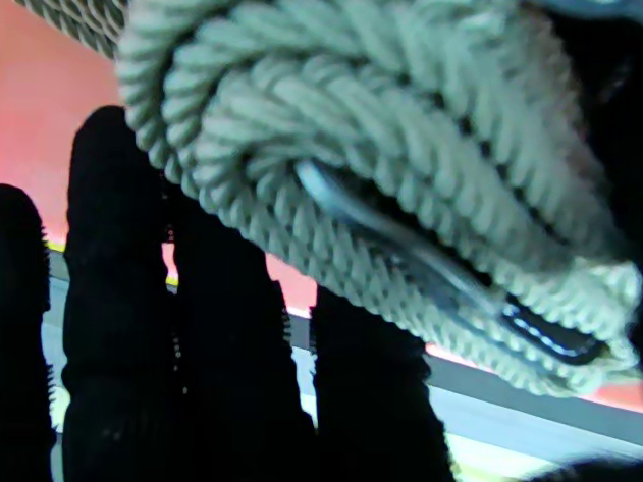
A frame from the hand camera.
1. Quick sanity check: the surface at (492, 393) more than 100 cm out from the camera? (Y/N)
N
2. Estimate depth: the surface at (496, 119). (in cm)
approx. 6.7 cm
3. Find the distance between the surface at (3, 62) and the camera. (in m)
approx. 0.125 m
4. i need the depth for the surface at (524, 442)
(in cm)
approx. 48.8 cm
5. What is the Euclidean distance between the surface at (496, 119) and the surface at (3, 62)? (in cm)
approx. 11.8 cm
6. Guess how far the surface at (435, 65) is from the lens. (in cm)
approx. 6.2 cm
